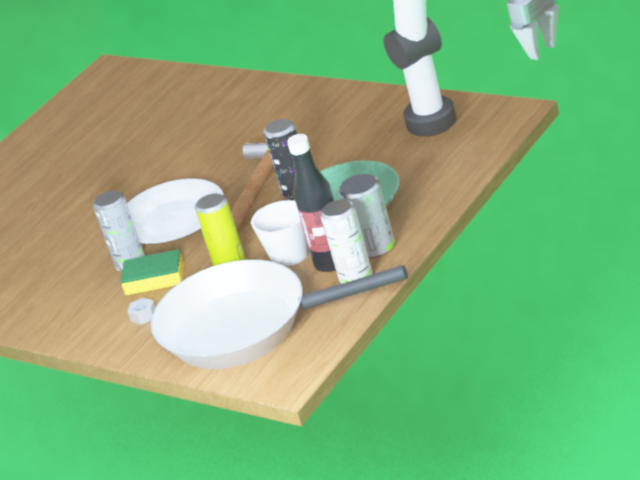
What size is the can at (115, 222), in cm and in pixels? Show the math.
Physical size ≈ 11.8 cm
Edges: (105, 192), (129, 258)
Size in pixels = sqrt((129 - 105)^2 + (258 - 192)^2) = 70 px
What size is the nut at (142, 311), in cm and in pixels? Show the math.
Physical size ≈ 4.1 cm
Edges: (128, 311), (153, 311)
Size in pixels = 153 - 128 = 25 px
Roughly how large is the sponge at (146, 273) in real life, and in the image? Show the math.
Physical size ≈ 10.2 cm
Edges: (121, 278), (183, 266)
Size in pixels = sqrt((183 - 121)^2 + (278 - 266)^2) = 63 px
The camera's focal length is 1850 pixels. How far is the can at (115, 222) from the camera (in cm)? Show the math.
Depth = focal length * physical size / size in pixels = 1850 * 11.8 / 70 = 311.9 cm
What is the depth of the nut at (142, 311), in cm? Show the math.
Depth = focal length * physical size / size in pixels = 1850 * 4.1 / 25 = 303.4 cm
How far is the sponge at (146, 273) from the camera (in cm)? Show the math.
Depth = focal length * physical size / size in pixels = 1850 * 10.2 / 63 = 299.5 cm
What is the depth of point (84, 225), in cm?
321.8
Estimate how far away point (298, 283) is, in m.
2.835
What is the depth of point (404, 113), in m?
3.208
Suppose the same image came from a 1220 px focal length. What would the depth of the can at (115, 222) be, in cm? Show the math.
Depth = focal length * physical size / size in pixels = 1220 * 11.8 / 70 = 205.7 cm
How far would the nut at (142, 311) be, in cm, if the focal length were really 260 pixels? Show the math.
Depth = focal length * physical size / size in pixels = 260 * 4.1 / 25 = 42.6 cm
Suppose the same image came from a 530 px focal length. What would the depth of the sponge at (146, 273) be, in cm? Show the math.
Depth = focal length * physical size / size in pixels = 530 * 10.2 / 63 = 85.8 cm
